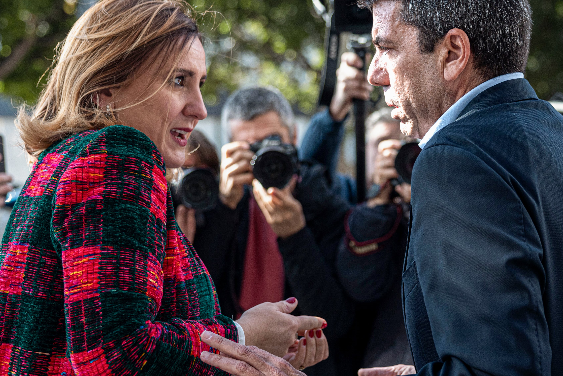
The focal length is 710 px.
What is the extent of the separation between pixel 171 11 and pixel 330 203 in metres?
1.65

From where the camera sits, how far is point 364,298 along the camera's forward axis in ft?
9.78

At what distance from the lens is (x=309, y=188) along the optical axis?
3.23 m

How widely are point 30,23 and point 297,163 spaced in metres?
11.0

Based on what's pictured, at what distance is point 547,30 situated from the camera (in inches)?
649

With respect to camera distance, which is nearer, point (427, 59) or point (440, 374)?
point (440, 374)

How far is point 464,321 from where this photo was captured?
1303 millimetres

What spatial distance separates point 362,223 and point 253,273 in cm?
54

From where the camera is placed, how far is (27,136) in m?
1.71

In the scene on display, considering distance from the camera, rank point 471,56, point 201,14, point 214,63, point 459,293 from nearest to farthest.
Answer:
point 459,293
point 471,56
point 201,14
point 214,63

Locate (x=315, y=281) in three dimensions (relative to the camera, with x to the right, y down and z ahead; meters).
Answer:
(0.14, 0.39, 2.98)

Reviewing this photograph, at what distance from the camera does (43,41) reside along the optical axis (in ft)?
43.3

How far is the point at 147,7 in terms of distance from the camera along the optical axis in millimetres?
1768

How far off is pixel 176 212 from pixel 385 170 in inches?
38.2

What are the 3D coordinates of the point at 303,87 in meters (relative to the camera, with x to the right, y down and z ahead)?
(0.61, -2.80, 19.87)

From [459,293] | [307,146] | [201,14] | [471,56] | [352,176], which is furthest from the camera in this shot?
[352,176]

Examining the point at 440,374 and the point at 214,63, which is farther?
the point at 214,63

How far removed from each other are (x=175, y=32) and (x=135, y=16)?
0.34 ft

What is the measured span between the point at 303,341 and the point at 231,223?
1.31 metres

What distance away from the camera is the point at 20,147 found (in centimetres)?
190

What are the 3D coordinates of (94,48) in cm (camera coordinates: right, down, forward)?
(-45, -33, 171)

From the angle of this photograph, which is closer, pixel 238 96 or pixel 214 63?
pixel 238 96

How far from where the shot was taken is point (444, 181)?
1.38m
